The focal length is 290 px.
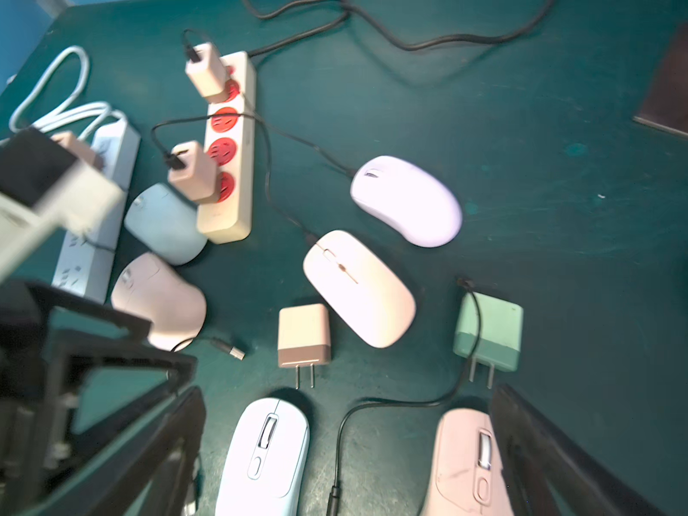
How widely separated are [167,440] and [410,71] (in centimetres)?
42.1

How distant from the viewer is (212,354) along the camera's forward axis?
11.11 inches

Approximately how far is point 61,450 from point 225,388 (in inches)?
5.77

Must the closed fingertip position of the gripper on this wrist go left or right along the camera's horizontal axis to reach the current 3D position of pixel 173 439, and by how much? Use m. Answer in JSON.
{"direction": "left", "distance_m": 0.046}

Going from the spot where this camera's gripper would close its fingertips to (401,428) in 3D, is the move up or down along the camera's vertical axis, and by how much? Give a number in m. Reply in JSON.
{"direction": "down", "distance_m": 0.079}

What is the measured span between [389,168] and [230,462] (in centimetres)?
27.1

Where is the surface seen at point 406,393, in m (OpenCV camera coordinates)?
(0.051, 0.104, 0.245)

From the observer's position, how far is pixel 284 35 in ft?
1.445

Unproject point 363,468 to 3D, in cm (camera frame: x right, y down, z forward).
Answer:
(1.5, 15.3, 23.2)

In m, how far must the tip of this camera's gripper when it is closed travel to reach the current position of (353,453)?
0.170

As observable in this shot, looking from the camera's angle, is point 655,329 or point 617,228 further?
point 617,228

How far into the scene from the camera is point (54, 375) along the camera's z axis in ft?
0.411

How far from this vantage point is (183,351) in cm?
29.0

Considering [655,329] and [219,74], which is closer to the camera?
[655,329]

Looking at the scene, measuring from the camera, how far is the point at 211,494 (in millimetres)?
242

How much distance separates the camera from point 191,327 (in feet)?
0.922

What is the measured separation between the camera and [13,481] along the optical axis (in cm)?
11.9

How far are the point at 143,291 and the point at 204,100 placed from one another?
28.3 centimetres

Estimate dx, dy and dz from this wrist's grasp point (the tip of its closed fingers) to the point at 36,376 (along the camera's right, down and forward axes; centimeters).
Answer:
(-14.2, 0.4, 3.7)

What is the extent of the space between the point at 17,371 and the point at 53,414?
3.2cm

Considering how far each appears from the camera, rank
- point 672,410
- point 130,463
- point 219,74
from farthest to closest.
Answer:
point 219,74, point 672,410, point 130,463

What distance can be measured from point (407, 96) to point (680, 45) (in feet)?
0.980

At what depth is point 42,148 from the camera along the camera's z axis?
134mm

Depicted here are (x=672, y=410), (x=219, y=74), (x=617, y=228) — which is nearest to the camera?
(x=672, y=410)

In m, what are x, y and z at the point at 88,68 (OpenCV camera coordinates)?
(-0.461, -0.318, 0.500)

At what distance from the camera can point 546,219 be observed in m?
0.276
